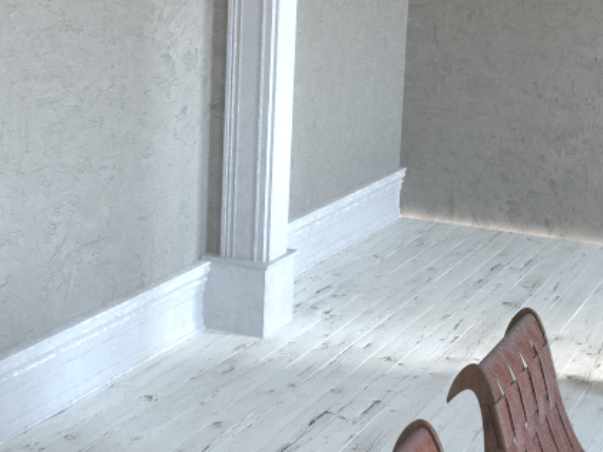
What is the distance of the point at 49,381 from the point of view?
4321 mm

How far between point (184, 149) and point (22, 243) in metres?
1.06

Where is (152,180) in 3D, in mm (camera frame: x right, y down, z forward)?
(-563, -172, 4796)

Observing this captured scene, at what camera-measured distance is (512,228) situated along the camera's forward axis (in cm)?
718

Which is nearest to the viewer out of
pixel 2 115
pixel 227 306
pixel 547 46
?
pixel 2 115

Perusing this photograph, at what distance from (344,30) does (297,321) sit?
1675mm

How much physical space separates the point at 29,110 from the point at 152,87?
0.76 m

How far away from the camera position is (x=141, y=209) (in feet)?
15.6

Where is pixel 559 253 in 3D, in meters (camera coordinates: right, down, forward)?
(1.36, 0.14, 6.73)

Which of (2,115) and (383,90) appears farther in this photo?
(383,90)

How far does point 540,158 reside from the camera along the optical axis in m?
7.03

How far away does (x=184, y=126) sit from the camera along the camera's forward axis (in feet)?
16.3

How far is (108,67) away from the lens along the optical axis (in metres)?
4.40

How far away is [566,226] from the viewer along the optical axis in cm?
705

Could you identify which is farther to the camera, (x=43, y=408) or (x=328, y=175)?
(x=328, y=175)

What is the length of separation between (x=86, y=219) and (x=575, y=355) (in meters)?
2.07

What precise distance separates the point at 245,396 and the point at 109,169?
943mm

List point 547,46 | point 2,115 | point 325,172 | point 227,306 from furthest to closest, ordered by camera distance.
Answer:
point 547,46 > point 325,172 > point 227,306 > point 2,115

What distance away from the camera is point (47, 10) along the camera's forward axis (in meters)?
4.03

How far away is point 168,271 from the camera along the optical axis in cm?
501

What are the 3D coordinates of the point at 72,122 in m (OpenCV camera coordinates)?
(-0.77, -0.35, 4.25)

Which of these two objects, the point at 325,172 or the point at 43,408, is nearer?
the point at 43,408

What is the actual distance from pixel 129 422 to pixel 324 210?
224cm
